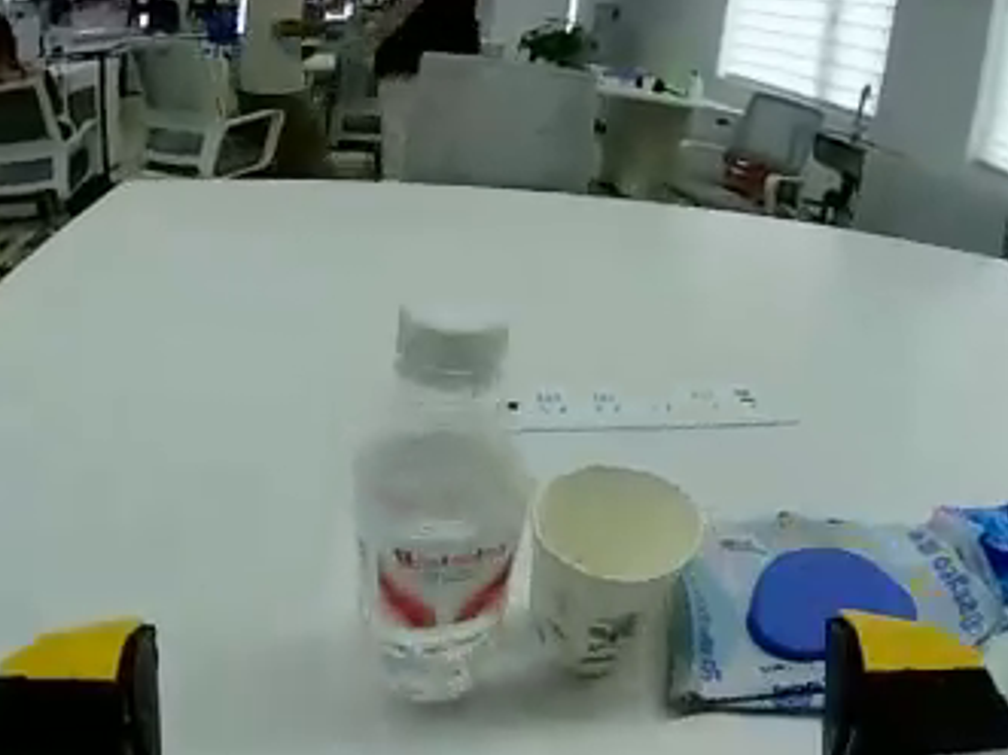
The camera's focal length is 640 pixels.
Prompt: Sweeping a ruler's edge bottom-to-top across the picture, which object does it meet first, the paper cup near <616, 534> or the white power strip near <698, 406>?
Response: The paper cup.

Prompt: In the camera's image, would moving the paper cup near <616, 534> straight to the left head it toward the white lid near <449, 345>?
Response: Yes.

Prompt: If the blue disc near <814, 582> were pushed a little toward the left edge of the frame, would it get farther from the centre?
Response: No.

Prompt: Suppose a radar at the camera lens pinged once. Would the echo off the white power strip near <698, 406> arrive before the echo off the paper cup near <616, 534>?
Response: No.

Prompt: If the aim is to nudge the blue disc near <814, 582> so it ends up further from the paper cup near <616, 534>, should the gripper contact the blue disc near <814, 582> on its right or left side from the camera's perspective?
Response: Left.

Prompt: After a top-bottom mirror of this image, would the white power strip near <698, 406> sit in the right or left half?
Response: Right.

